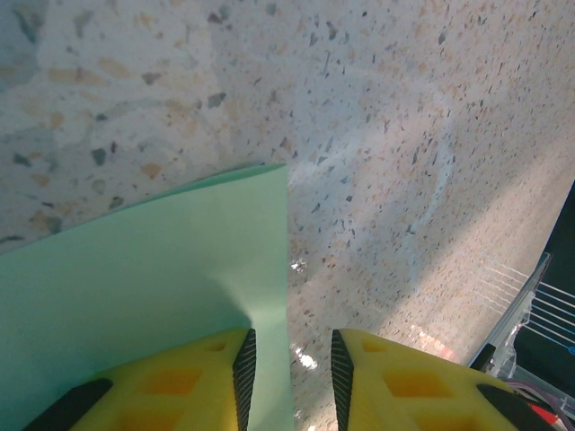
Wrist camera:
> Is the camera closer to the spot at 179,207 than to the spot at 244,408? (yes/no)
Yes
> Tell me the distance from the camera to the spot at 186,265. I need it in centimeters. Tell me briefly.
Its depth is about 6.9 centimetres.
> Could you estimate how far the spot at 244,97 is from the camera (centimeters)? Tell me briefly.
The spot at 244,97 sits about 6.5 centimetres away.
> How far is the spot at 276,27 from where the picture was taken (centimeters)? Tell me briefly.
Its depth is about 6.3 centimetres.
> At what distance from the camera does the spot at 240,244 appear (centimeters)? Tell me briefly.
Maybe 7.7 centimetres.
